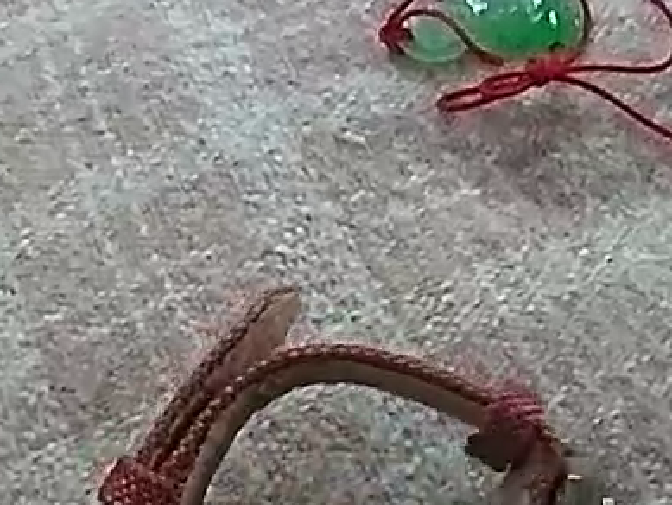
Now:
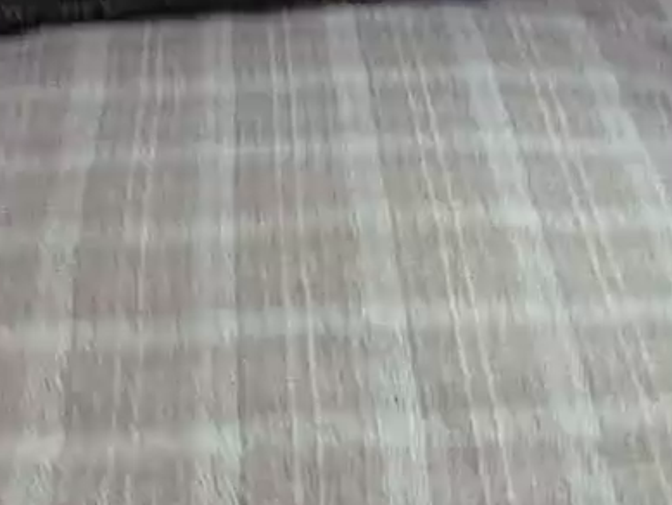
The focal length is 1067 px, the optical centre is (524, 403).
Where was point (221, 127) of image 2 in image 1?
out of view
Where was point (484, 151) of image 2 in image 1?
out of view
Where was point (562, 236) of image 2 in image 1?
out of view
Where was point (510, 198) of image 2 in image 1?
out of view
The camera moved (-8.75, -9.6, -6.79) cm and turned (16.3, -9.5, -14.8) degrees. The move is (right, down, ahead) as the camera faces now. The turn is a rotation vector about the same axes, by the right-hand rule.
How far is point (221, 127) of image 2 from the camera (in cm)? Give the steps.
Match in image 1: out of view, so can't triangulate
Estimated depth ≈ 34.7 cm
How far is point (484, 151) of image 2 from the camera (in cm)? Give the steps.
Match in image 1: out of view, so can't triangulate
Estimated depth ≈ 35.5 cm
